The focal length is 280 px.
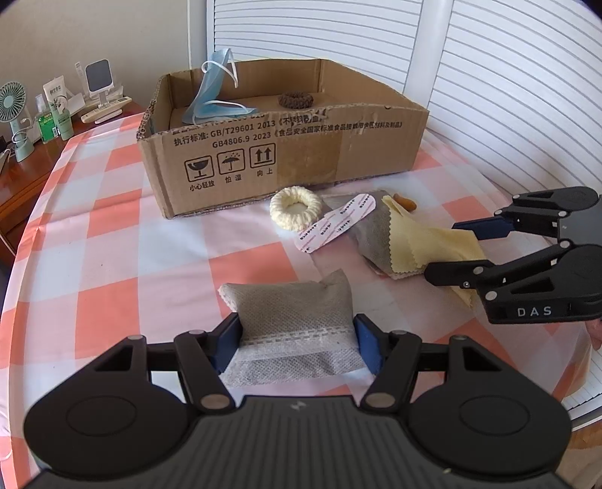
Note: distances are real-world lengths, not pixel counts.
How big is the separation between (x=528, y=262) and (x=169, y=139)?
0.23m

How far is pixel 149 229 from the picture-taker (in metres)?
0.21

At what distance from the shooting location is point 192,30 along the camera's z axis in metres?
0.68

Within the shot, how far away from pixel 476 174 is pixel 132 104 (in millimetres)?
765

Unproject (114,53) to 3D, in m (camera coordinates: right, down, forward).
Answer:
(-0.571, -0.620, 0.564)

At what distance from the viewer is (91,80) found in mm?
431

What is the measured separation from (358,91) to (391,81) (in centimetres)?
20.6

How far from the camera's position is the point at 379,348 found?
0.325 feet

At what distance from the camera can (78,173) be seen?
0.26 meters

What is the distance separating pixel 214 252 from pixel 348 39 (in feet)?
1.75

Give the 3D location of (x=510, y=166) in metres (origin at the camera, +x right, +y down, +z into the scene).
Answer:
(0.344, -0.138, 0.340)

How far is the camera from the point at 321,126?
0.655 ft

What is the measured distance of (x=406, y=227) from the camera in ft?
0.61

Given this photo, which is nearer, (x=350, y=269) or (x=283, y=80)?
(x=350, y=269)

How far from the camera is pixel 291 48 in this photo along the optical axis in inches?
22.06

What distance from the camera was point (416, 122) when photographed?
0.23 metres

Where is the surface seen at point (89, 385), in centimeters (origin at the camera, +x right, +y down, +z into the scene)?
(-5.6, 3.6, 5.3)

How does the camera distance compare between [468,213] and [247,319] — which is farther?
[468,213]

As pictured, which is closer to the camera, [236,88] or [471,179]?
[471,179]

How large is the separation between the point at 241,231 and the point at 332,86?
1.002ft

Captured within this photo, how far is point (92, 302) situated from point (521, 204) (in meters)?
0.34

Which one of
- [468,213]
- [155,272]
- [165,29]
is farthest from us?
[165,29]

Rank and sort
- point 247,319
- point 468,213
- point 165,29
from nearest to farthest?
point 247,319 < point 468,213 < point 165,29
